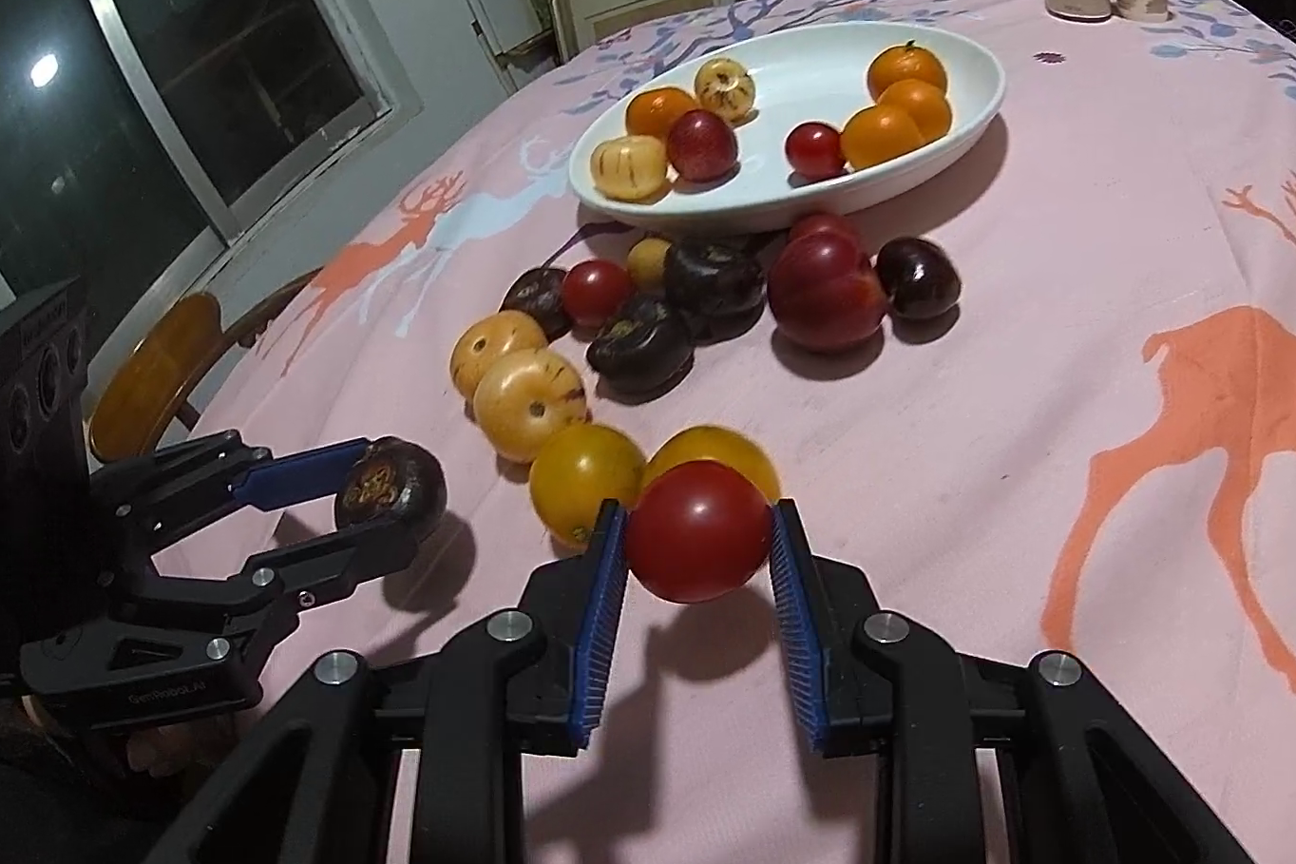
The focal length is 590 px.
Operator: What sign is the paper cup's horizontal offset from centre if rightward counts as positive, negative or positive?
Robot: positive
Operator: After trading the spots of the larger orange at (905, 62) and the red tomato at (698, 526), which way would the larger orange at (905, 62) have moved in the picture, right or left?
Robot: left
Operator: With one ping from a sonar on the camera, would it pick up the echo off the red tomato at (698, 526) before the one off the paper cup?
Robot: yes
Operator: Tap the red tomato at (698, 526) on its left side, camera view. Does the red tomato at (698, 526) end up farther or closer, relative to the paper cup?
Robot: closer
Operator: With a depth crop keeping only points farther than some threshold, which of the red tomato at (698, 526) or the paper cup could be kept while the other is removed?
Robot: the paper cup
